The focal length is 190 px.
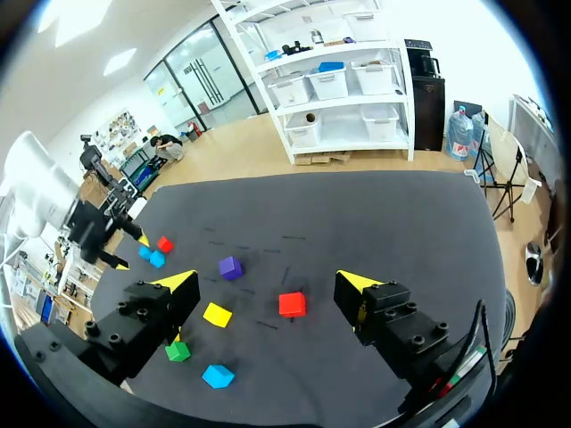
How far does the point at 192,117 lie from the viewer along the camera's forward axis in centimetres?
422.6

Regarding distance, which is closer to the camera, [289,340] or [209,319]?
[289,340]

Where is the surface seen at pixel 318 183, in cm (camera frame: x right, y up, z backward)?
(10.0, 5.5, -41.1)

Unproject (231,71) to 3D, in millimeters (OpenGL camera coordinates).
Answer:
(-862, 2820, -3092)

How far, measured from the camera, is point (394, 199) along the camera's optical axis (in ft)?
0.994

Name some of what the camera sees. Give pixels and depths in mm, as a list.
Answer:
- desk [374, 215]: 302 mm

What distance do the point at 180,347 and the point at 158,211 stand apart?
0.549m

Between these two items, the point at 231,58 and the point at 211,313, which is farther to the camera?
the point at 231,58

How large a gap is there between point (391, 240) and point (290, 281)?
0.580 feet

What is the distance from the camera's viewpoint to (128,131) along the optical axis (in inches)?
144.76

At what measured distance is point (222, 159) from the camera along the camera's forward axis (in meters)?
2.662

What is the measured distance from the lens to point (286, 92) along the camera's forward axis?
128.1 centimetres

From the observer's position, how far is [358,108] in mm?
1581

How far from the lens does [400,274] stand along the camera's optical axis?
0.711 feet

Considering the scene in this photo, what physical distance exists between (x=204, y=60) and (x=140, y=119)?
2.501m

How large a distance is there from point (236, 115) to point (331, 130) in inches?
115.56

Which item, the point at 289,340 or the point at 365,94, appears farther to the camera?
the point at 365,94

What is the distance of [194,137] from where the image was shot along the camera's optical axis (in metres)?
4.221
